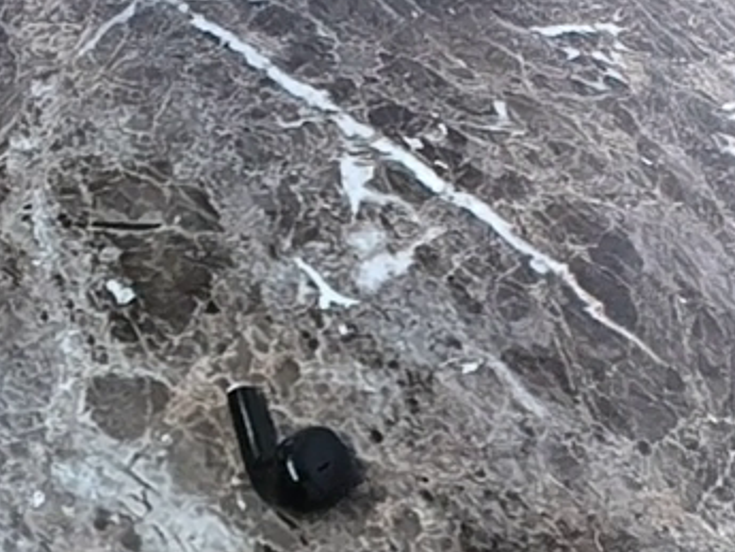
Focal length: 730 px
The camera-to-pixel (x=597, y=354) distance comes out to 16.2cm.
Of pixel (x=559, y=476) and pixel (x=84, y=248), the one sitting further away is pixel (x=84, y=248).
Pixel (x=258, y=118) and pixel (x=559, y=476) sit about 12.2cm from each other.
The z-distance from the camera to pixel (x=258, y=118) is 19.8cm.
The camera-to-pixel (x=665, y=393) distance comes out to 15.8cm.
